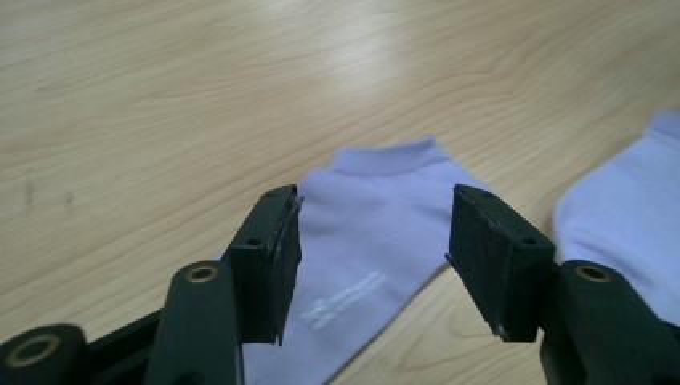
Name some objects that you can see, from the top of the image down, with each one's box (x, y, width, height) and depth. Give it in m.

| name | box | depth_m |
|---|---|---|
| lavender sock | [553, 112, 127, 214] | 0.185 |
| lavender sock | [244, 136, 240, 249] | 0.181 |

